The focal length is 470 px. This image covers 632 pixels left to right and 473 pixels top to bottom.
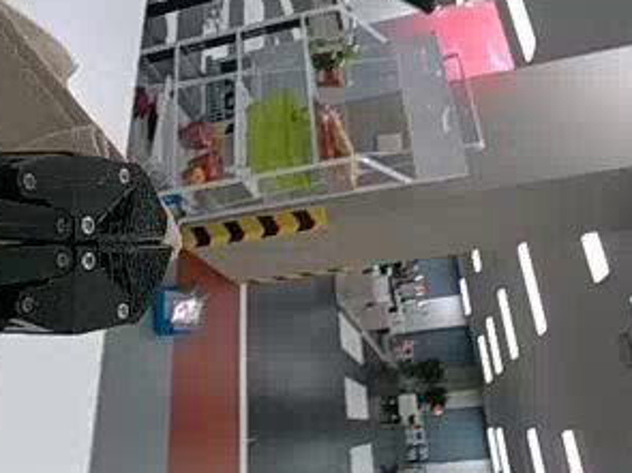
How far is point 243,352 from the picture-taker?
3.166 m

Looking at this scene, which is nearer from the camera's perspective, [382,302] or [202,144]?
[202,144]

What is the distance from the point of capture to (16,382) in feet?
1.536

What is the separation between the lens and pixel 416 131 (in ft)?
6.113

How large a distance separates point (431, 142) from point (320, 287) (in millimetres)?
4230

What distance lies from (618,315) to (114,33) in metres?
4.064

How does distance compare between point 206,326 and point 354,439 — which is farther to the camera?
point 354,439

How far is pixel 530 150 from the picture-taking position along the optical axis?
217.8 centimetres

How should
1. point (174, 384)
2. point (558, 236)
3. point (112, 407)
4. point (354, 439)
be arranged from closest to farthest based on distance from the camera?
1. point (112, 407)
2. point (174, 384)
3. point (558, 236)
4. point (354, 439)

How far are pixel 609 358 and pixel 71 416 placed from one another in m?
4.459

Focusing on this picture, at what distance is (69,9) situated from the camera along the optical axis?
2.103 feet

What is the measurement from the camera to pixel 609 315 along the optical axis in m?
3.769

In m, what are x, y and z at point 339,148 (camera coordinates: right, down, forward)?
(0.084, -0.311, 1.650)

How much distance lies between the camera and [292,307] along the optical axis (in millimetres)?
4530

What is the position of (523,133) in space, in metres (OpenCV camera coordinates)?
(1.003, -0.497, 2.219)

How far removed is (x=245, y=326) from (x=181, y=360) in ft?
3.121

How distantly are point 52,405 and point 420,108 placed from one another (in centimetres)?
171.6

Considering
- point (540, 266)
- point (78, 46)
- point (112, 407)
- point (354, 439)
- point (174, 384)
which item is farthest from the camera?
point (354, 439)

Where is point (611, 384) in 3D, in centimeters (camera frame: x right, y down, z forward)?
(254.5, 127.4, 390.7)

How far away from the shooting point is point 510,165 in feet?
7.134

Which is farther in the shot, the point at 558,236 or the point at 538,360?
the point at 538,360

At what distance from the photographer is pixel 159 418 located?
211.5cm

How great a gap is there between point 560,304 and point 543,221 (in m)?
3.081
